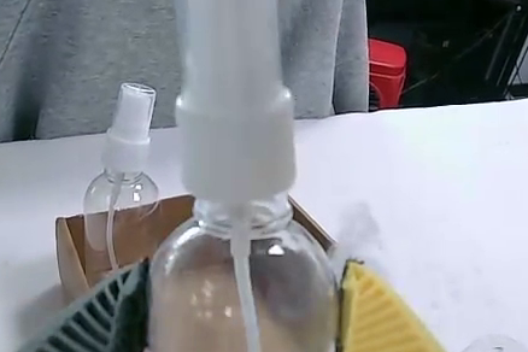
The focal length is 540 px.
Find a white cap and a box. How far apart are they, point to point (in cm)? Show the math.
White cap: at (233, 103), depth ~ 9.5 cm
Box: at (70, 247), depth ~ 36.2 cm
Gap in the image plane ~ 11.8 cm
Depth gap = 36.2 - 9.5 = 26.7 cm
Distance = sqrt(gap in the image plane**2 + depth gap**2) = sqrt(11.8**2 + 26.7**2) = 29.2 cm
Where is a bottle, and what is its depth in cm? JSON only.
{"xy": [244, 308], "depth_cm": 10.9}
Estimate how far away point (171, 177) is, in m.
0.550
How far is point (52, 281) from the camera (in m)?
0.398
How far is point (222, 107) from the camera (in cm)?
9.5
